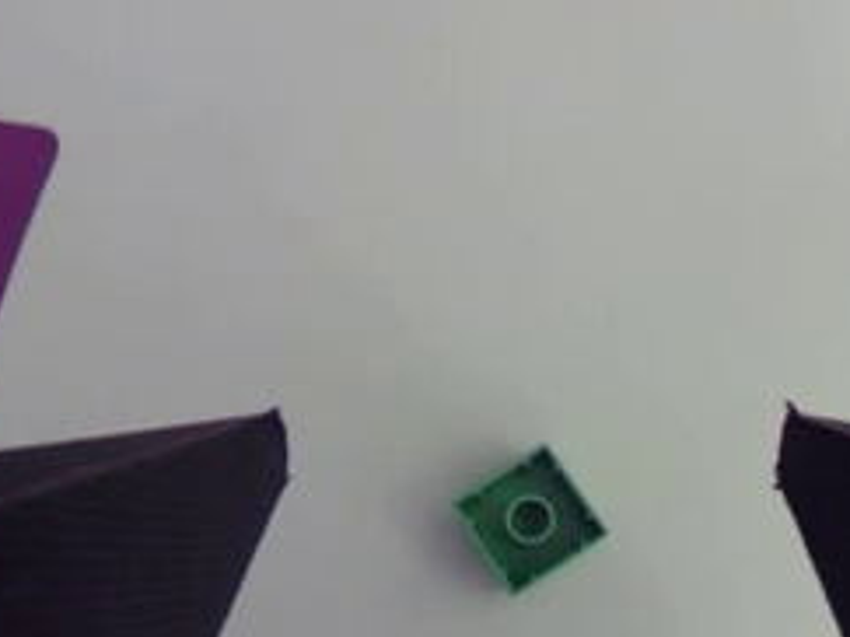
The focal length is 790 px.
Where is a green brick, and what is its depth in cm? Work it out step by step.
Pixel: (529, 516)
Edge pixels: (480, 551), (577, 487)
Span in the image = √((577 - 480)² + (551 - 487)²) = 116 px
Actual span ≈ 3.4 cm
Depth = focal length × actual span / span in the image = 790 × 3.4 / 116 = 23.2 cm
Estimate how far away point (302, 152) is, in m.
0.275
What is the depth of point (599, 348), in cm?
24.7
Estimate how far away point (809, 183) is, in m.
0.272
